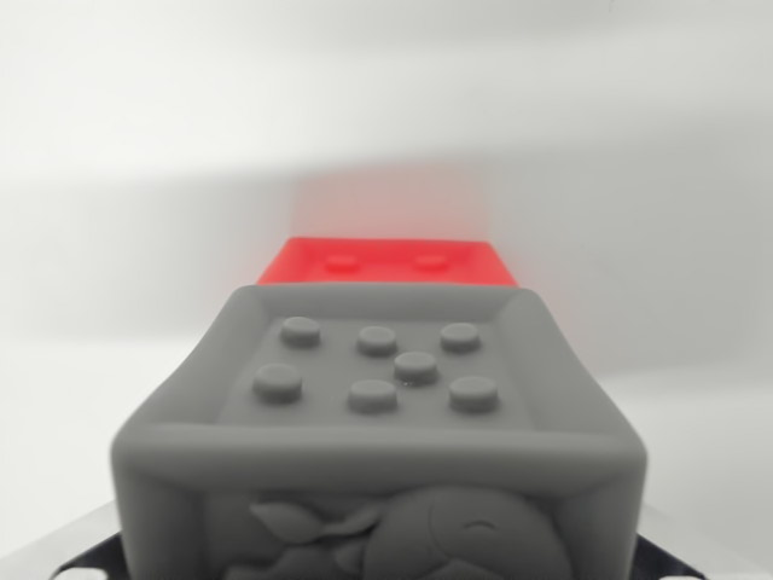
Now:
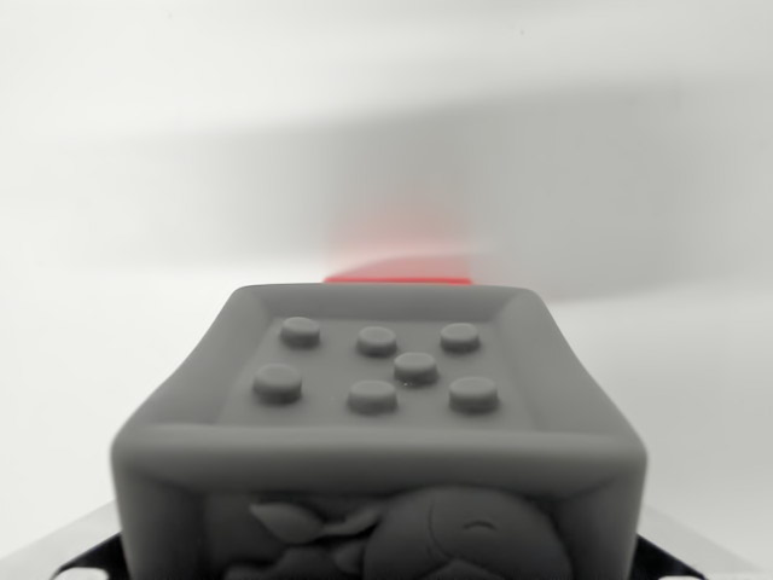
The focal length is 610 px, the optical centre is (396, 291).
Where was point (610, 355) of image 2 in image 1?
[674, 353]
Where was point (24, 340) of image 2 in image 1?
out of view
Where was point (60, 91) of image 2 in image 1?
out of view
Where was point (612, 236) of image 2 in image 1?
[687, 189]
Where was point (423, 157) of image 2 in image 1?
[431, 70]
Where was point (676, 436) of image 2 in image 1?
[754, 461]
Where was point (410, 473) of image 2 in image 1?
moved
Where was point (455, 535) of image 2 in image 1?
moved
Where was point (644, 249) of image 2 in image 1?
[729, 208]
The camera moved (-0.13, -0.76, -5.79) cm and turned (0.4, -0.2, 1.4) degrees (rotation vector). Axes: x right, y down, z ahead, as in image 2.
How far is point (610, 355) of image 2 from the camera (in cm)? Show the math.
In image 1: (674, 353)
Lens distortion: small
With the camera's turn undone = (674, 353) rotated by (-0.4, 0.2, -1.4) degrees = (678, 351)
Parallax in x = 678 - 610 = 68 px
Pixels from centre = 678 - 396 = 282 px
Depth = (focal length * move right - pixels from centre * move ahead) / parallax = (610 * (-0.13) - 282 * (-5.79)) / 68 = (-79.3 - (-1632.78)) / 68 = 1553.48 / 68 = 22.8 cm
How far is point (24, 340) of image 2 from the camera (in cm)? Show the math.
In image 1: out of view, so can't triangulate
Estimated depth: about 22.8 cm
